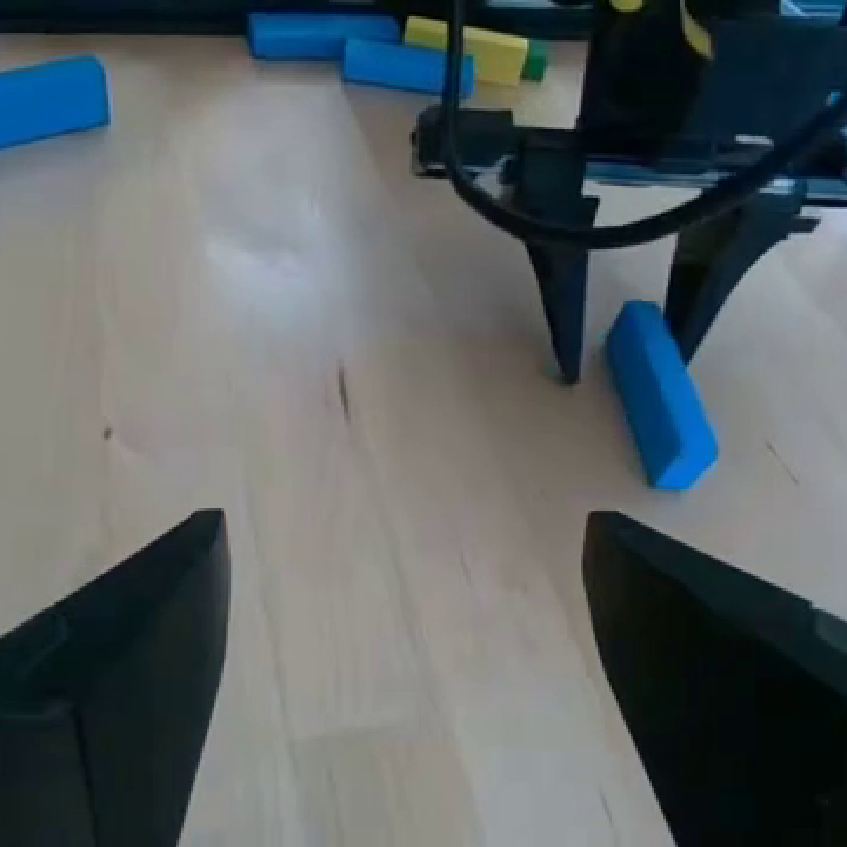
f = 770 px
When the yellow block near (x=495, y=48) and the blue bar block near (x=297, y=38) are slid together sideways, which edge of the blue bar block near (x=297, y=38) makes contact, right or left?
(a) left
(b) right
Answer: b
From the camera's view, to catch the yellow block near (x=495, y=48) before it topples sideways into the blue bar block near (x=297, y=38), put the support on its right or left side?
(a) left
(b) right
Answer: a
